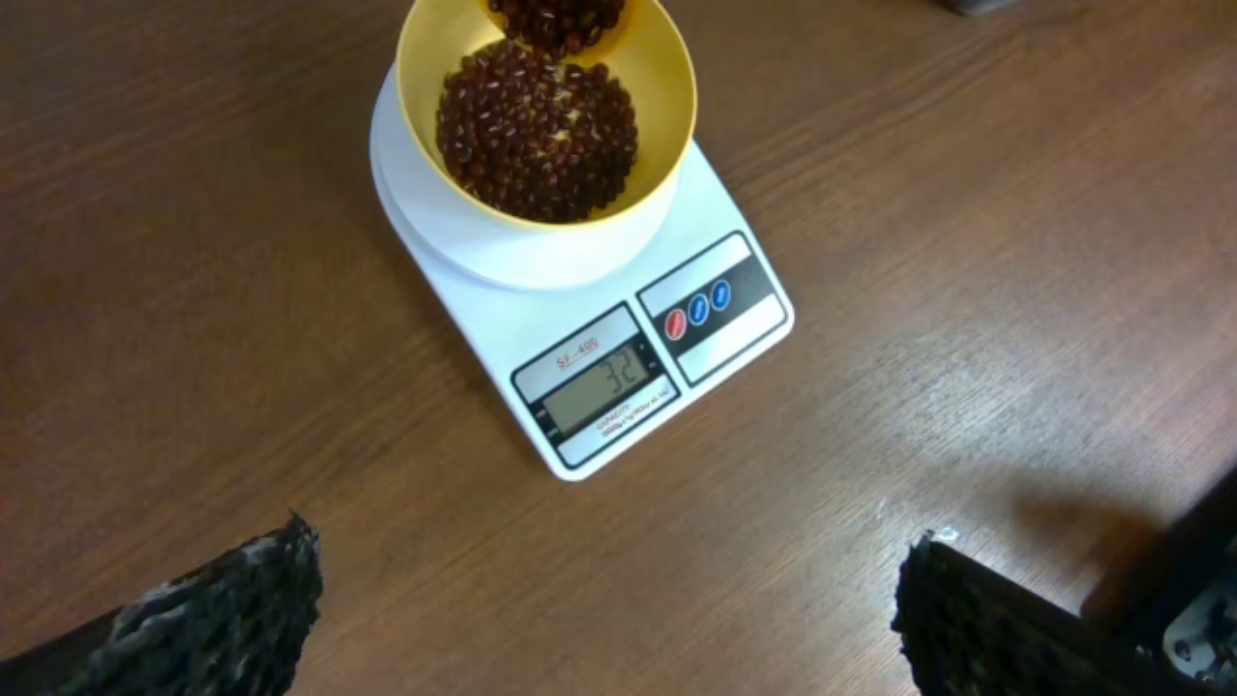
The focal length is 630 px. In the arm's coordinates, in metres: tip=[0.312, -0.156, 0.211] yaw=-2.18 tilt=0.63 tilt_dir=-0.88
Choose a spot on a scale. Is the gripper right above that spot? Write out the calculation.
Scale: at (745, 231)
Where the gripper would land: (531, 483)
Error right in the image ~ 0.105 m
Error up in the image ~ 0.131 m
Image right, in the arm's axes = (cos(yaw), sin(yaw)) = (cos(-2.18), sin(-2.18)) = (-0.572, -0.820)
Image up, in the arm's axes = (-sin(yaw), cos(yaw)) = (0.820, -0.572)
Move = error right * image right + error up * image up = 0.105 * (-0.572, -0.820) + 0.131 * (0.820, -0.572) = (0.047, -0.161) m
New position = tip + move = (0.312, -0.156) + (0.047, -0.161) = (0.359, -0.317) m
Distance to move = sqrt(0.047**2 + (-0.161)**2) = 0.168 m
Lined up (within 0.02 m)? 0.168 >= 0.02, so no
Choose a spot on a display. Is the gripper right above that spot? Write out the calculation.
Display: at (602, 387)
Where the gripper would land: (531, 483)
Error right in the image ~ 0.031 m
Error up in the image ~ 0.046 m
Image right, in the arm's axes = (cos(yaw), sin(yaw)) = (cos(-2.18), sin(-2.18)) = (-0.572, -0.820)
Image up, in the arm's axes = (-sin(yaw), cos(yaw)) = (0.820, -0.572)
Move = error right * image right + error up * image up = 0.031 * (-0.572, -0.820) + 0.046 * (0.820, -0.572) = (0.020, -0.052) m
New position = tip + move = (0.312, -0.156) + (0.020, -0.052) = (0.332, -0.208) m
Distance to move = sqrt(0.020**2 + (-0.052)**2) = 0.056 m
Lined up (within 0.02 m)? 0.056 >= 0.02, so no
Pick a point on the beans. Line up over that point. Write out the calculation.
Beans: at (536, 126)
Where the gripper would land: (531, 483)
Error right in the image ~ -0.006 m
Error up in the image ~ 0.159 m
Image right, in the arm's axes = (cos(yaw), sin(yaw)) = (cos(-2.18), sin(-2.18)) = (-0.572, -0.820)
Image up, in the arm's axes = (-sin(yaw), cos(yaw)) = (0.820, -0.572)
Move = error right * image right + error up * image up = -0.006 * (-0.572, -0.820) + 0.159 * (0.820, -0.572) = (0.134, -0.086) m
New position = tip + move = (0.312, -0.156) + (0.134, -0.086) = (0.446, -0.242) m
Distance to move = sqrt(0.134**2 + (-0.086)**2) = 0.159 m
Lined up already (within 0.02 m)? 0.159 >= 0.02, so no
